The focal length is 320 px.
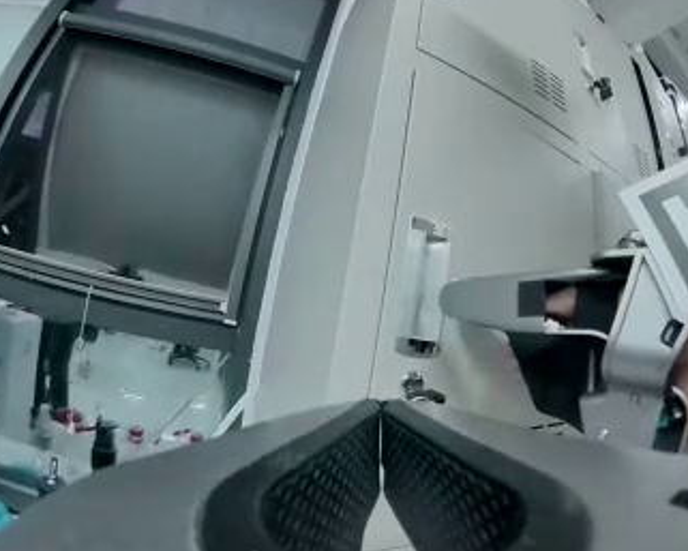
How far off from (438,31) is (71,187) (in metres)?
1.152

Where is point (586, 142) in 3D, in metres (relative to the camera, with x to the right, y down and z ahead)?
(0.331, -0.178, 0.352)

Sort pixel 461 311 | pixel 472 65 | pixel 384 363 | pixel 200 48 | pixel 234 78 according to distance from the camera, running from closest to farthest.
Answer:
1. pixel 461 311
2. pixel 384 363
3. pixel 472 65
4. pixel 200 48
5. pixel 234 78

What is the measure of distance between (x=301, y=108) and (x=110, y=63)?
2.242 feet

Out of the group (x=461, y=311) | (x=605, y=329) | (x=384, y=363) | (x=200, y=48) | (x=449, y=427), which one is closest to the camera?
(x=449, y=427)

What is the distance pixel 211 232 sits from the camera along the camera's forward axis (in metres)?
0.996

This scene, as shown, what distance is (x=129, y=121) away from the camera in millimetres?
878

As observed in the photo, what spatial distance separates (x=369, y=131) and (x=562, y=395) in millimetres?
237

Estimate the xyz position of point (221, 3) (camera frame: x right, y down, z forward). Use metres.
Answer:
(-0.506, -1.062, 0.993)

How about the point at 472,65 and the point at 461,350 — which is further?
the point at 472,65

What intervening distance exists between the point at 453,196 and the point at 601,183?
10.57 inches

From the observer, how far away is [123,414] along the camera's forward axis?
0.978 metres

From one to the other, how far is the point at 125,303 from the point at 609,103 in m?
1.140

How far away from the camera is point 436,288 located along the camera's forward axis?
24.7 centimetres

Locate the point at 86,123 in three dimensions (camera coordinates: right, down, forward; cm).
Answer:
(-85.1, -47.4, 84.3)

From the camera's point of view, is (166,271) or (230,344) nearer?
(230,344)

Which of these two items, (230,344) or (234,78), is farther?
(234,78)

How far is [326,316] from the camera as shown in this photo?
9.83 inches

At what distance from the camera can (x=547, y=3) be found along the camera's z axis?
0.377 m

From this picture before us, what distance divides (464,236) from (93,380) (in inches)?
47.34

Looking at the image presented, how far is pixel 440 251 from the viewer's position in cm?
25.1

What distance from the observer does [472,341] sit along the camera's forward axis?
0.255 meters

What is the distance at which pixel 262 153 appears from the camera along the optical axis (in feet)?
3.288
